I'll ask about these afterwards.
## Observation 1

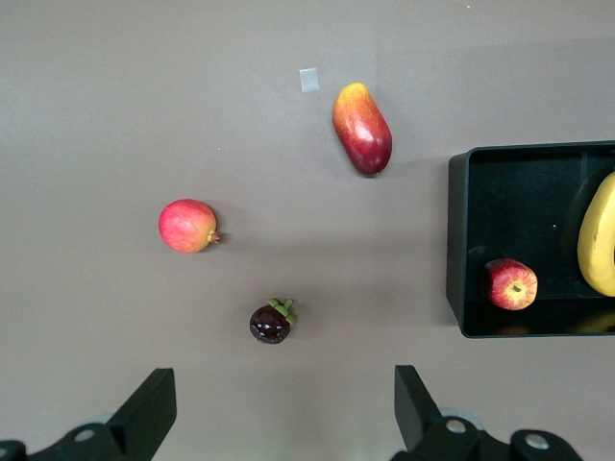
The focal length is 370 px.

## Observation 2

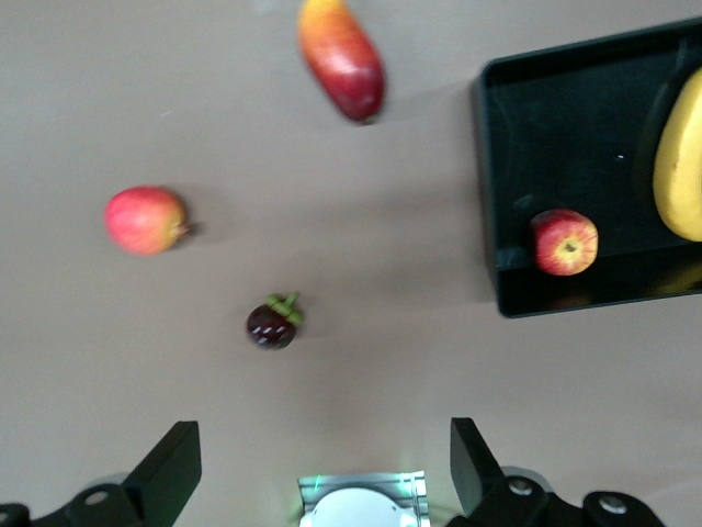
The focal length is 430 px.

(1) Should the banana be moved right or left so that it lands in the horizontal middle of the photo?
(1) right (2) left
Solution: (2)
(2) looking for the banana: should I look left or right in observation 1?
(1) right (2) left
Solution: (1)
